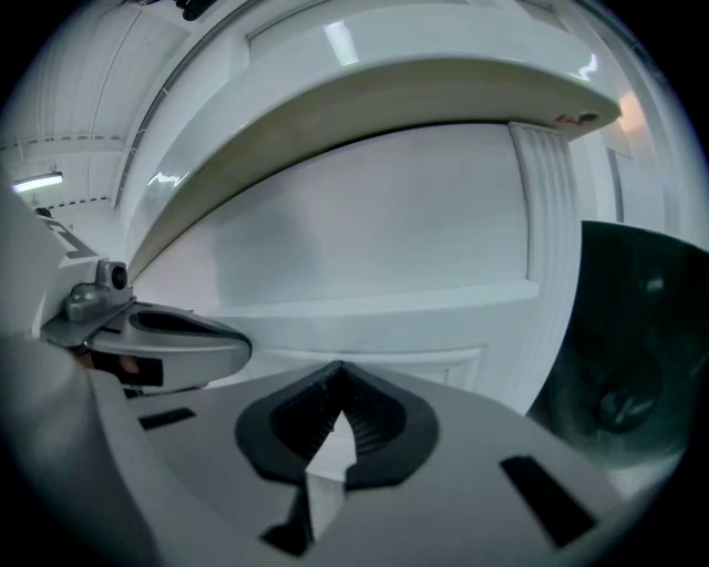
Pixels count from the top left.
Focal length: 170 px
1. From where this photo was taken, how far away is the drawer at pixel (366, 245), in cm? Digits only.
8.2
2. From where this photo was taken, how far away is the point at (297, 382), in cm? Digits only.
7.6
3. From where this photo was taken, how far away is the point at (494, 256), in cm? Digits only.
6.7
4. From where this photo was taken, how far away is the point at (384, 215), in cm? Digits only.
7.5
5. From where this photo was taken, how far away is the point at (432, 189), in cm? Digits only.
6.6
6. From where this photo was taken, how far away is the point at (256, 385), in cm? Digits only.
6.6
